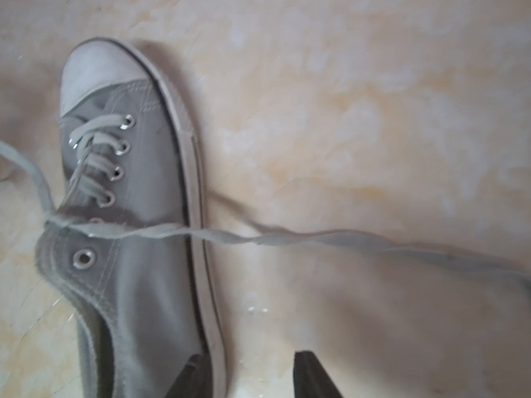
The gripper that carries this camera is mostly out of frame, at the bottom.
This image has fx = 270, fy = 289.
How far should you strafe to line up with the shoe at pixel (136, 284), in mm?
58 mm to the left.
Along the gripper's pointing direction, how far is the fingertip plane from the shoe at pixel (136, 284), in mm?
46 mm.
